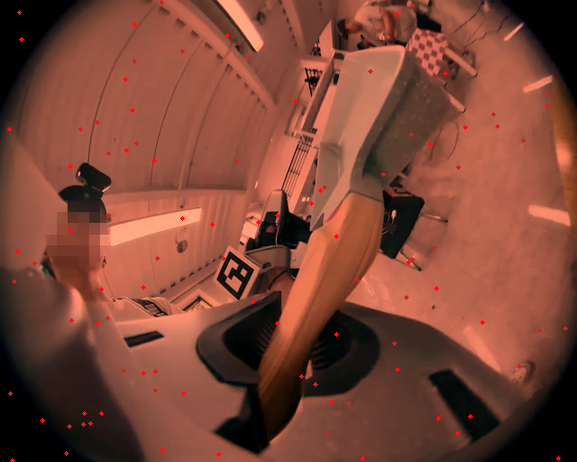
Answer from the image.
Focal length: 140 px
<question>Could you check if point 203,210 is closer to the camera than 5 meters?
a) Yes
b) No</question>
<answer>a) Yes</answer>
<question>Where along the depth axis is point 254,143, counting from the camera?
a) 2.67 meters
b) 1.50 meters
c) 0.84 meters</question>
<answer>a) 2.67 meters</answer>
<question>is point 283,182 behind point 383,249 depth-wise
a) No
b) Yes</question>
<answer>b) Yes</answer>
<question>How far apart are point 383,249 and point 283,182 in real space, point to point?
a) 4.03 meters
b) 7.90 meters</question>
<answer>b) 7.90 meters</answer>
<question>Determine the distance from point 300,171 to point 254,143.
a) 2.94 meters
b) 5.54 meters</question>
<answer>b) 5.54 meters</answer>
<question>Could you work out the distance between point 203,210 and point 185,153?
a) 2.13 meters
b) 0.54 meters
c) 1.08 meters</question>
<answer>c) 1.08 meters</answer>
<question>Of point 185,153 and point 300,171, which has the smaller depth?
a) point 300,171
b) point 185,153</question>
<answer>b) point 185,153</answer>
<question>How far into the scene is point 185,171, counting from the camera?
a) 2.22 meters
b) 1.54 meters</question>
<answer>b) 1.54 meters</answer>
